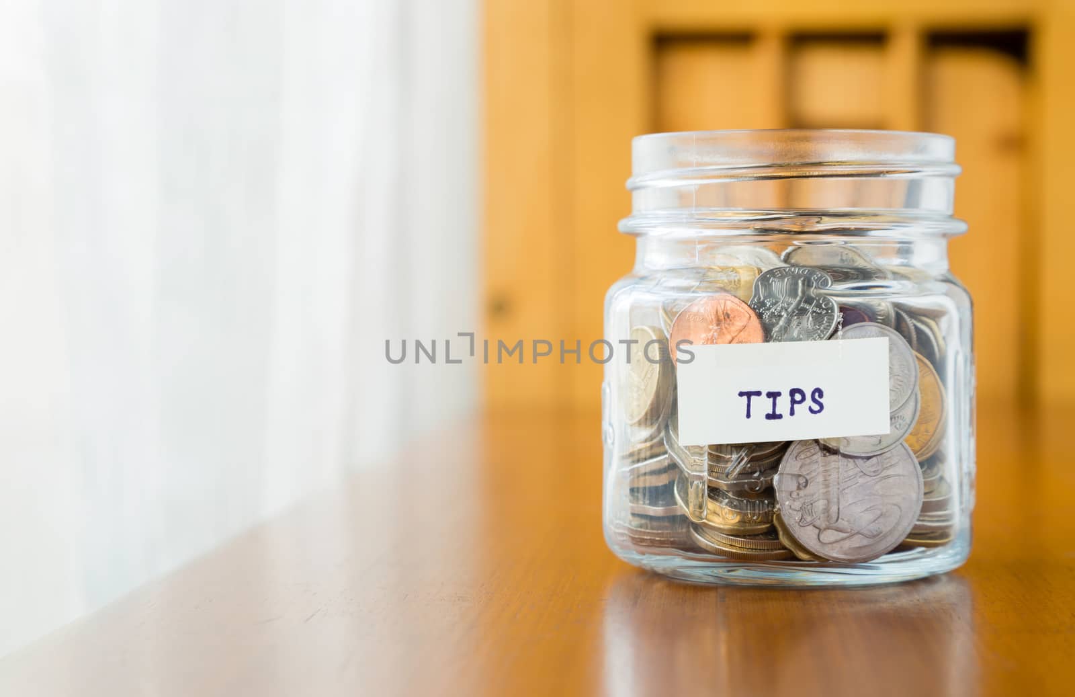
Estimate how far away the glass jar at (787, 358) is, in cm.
31.5
